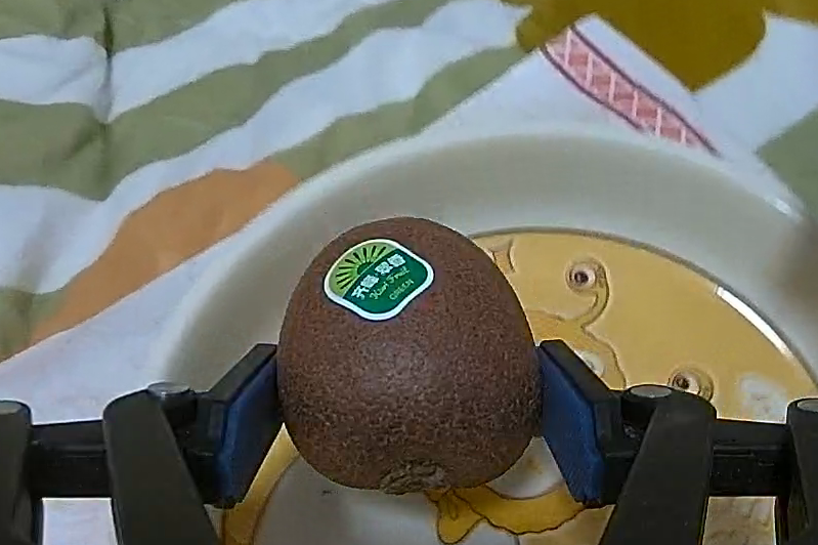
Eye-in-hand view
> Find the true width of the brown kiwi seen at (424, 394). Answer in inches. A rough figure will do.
Somewhere near 2 in.
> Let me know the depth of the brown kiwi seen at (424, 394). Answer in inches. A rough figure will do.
Its depth is about 5 in.
